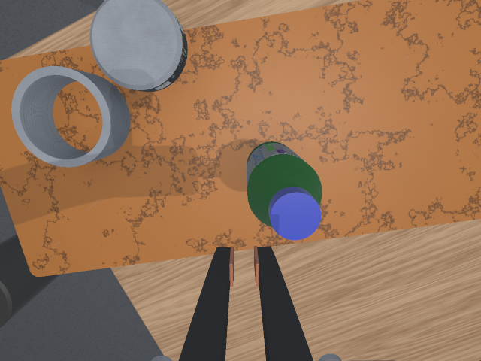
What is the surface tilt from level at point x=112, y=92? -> 90 degrees.
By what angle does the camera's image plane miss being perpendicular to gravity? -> 13 degrees.
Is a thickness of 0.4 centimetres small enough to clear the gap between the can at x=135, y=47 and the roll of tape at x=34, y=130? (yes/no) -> Yes.
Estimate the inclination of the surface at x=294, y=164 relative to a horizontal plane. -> 65 degrees.
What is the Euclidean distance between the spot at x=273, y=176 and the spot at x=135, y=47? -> 18.0 centimetres.
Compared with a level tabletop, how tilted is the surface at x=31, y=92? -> 90 degrees.
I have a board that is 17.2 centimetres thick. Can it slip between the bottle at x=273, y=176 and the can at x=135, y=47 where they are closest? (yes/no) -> No.
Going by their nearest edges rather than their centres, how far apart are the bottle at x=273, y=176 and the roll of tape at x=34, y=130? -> 13.2 centimetres.
